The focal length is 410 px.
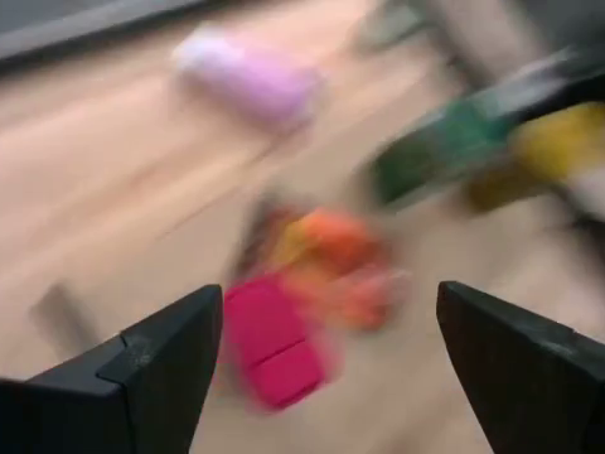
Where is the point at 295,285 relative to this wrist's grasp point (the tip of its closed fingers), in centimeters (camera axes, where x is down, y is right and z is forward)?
(2.2, -1.1, 18.1)

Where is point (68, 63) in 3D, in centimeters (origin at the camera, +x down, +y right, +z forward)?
(-18.0, -25.8, 44.0)

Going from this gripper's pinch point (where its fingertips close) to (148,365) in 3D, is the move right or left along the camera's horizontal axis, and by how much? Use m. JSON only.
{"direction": "left", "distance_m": 0.031}

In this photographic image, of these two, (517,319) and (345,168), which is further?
(345,168)

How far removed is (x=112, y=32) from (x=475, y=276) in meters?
0.532

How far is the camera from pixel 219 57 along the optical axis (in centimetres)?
46.4

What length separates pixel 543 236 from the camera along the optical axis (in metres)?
0.589

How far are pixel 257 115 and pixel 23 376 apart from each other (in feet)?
1.185

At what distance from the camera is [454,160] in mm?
387

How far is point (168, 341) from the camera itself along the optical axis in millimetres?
71

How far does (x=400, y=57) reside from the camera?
0.598 meters

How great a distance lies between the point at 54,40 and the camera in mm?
432

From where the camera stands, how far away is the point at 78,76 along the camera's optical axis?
0.439 m

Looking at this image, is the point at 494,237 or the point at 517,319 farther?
the point at 494,237

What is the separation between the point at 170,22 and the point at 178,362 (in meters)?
0.519

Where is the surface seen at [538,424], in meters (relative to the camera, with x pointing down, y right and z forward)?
(0.034, 0.040, 0.070)

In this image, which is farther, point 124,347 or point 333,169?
point 333,169

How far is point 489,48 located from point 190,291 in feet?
1.976

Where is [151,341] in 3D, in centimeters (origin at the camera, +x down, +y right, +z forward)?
(2.0, -2.7, 7.1)

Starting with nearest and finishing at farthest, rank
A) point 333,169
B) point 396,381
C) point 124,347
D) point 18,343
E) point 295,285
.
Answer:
point 124,347
point 295,285
point 18,343
point 396,381
point 333,169

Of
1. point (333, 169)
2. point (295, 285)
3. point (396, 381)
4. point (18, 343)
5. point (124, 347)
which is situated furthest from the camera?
point (333, 169)

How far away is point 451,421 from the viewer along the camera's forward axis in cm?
46.4

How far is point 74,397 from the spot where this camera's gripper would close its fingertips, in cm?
7.1

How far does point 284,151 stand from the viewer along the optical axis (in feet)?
1.618

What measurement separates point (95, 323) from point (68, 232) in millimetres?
93

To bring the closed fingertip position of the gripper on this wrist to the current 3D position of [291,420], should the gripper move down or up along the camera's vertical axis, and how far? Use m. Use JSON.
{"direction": "down", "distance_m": 0.175}

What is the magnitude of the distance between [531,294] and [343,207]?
0.285 metres
